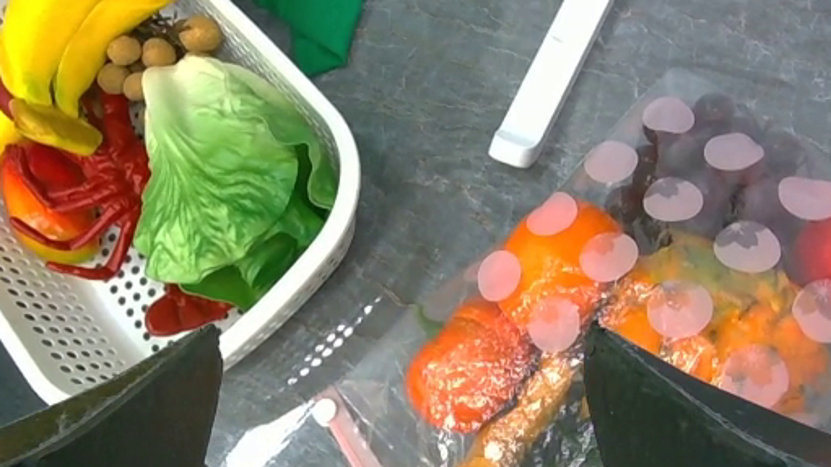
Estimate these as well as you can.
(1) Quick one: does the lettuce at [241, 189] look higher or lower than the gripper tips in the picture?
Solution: higher
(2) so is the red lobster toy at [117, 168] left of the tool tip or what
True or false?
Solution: true
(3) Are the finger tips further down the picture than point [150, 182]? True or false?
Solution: true
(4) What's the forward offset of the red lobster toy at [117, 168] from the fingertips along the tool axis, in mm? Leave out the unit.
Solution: 256
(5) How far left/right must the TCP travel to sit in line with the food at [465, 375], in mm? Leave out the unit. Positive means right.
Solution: +31
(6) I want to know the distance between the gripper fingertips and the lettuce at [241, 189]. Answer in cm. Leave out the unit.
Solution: 23.7
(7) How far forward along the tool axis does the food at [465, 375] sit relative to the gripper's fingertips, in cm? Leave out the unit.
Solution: 8.1
